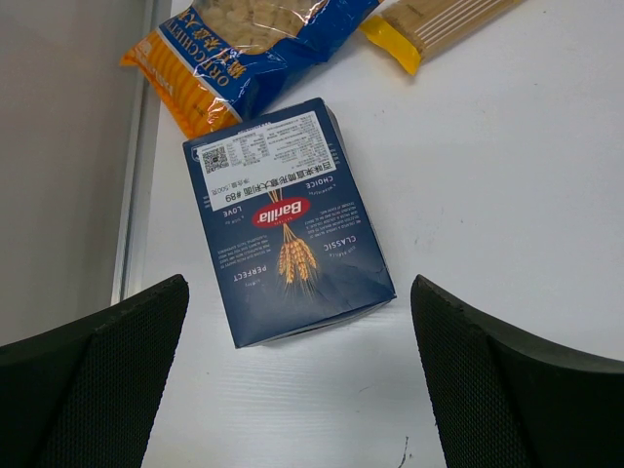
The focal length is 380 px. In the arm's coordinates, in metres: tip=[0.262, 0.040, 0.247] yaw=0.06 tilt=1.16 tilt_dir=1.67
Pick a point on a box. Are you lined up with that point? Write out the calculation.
Box: at (297, 258)
Spot straight below the gripper: (326, 313)
Offset right in the image ≈ -0.023 m
Offset up in the image ≈ 0.044 m
Image right, in the arm's axes = (cos(yaw), sin(yaw)) = (cos(0.06), sin(0.06)) = (0.998, 0.060)
Image up, in the arm's axes = (-sin(yaw), cos(yaw)) = (-0.060, 0.998)
Move = offset right × image right + offset up × image up = -0.023 × (0.998, 0.060) + 0.044 × (-0.060, 0.998) = (-0.026, 0.043) m
Goal = tip + move = (0.262, 0.040) + (-0.026, 0.043) = (0.236, 0.083) m
Distance to move = √((-0.026)² + 0.043²) = 0.050 m
Lined up (within 0.02 m)? 0.050 ≥ 0.02, so no
